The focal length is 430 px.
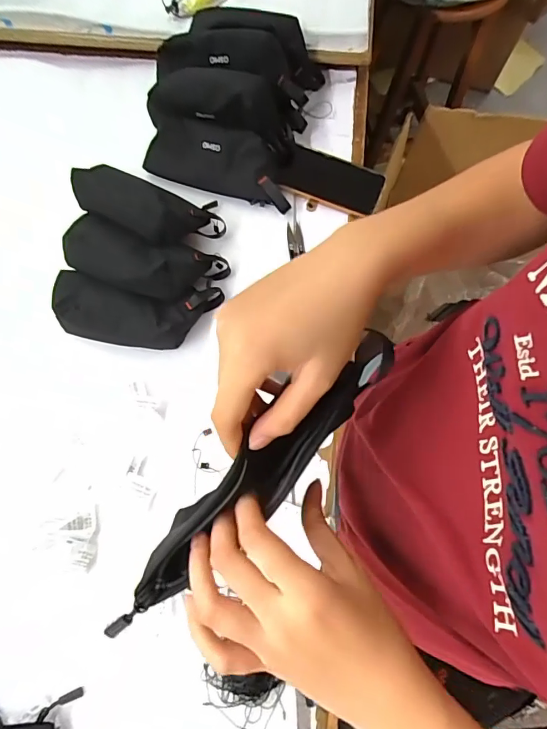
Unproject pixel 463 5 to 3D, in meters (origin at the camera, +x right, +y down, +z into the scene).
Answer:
(0.395, -0.746, 0.898)

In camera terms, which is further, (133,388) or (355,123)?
(355,123)

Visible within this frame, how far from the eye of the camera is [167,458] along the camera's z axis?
51.9 centimetres

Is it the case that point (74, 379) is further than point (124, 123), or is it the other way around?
point (124, 123)

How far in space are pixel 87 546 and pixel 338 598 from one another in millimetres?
373

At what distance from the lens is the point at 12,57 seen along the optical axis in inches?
27.70

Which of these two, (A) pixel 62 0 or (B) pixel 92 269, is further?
(A) pixel 62 0

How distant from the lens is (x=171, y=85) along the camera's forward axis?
1.920ft

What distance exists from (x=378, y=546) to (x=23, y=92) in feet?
2.854

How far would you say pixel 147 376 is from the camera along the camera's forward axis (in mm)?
547

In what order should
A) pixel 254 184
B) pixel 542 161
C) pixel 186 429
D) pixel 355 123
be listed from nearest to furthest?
pixel 542 161 < pixel 186 429 < pixel 254 184 < pixel 355 123

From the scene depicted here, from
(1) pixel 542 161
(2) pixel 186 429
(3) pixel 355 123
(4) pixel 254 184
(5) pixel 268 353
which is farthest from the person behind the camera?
(3) pixel 355 123

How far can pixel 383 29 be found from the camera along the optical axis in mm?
999

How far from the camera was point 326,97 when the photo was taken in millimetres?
655

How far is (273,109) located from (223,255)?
0.222 meters

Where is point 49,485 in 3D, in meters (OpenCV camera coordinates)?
(-0.272, 0.147, 0.525)

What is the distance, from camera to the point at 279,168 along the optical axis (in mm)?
603

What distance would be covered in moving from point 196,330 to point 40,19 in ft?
1.835

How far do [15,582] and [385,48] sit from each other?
1.377 meters

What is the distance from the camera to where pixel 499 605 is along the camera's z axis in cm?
21.7

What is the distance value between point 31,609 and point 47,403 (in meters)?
0.242

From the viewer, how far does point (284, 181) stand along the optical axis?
610mm

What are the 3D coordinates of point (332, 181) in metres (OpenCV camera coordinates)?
(0.084, -0.259, 0.612)
